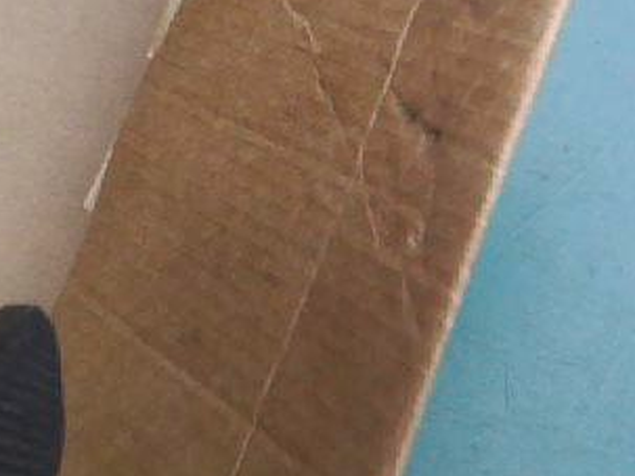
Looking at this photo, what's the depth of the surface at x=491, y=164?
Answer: About 16.4 cm from the camera.
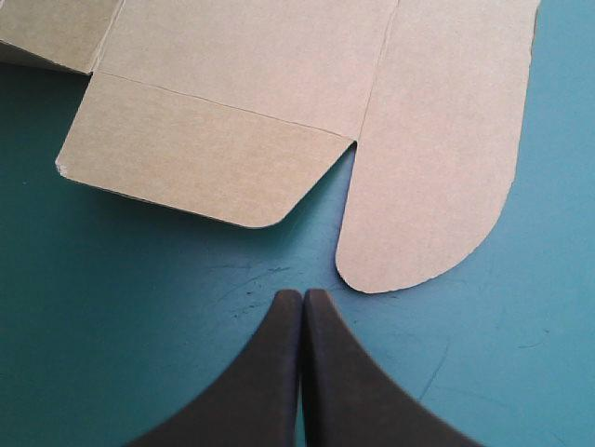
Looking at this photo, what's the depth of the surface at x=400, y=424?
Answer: About 6.5 cm from the camera.
